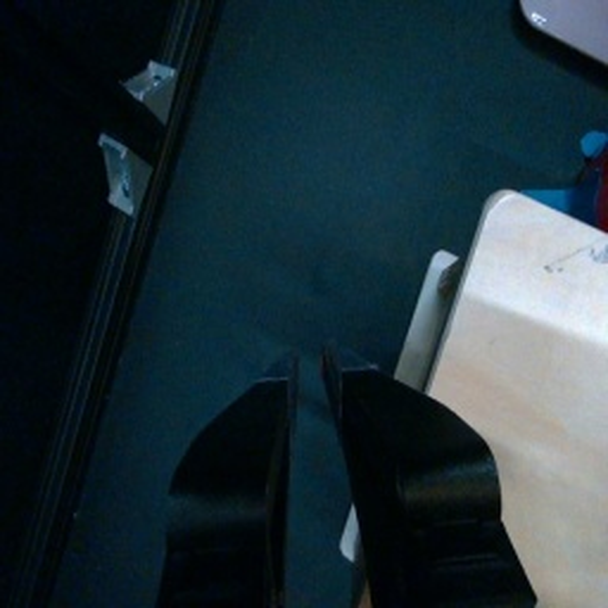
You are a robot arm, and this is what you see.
- is the spot at 119,143 closer than 40 centimetres to the camera
= Yes
- Measure the spot at 119,143 to the spot at 338,321, straight line. (in centimetres) Leave out the unit.
= 21.0
- Depth estimate for the spot at 338,321, please. (in centimetres) Leave out the unit.
= 32.3
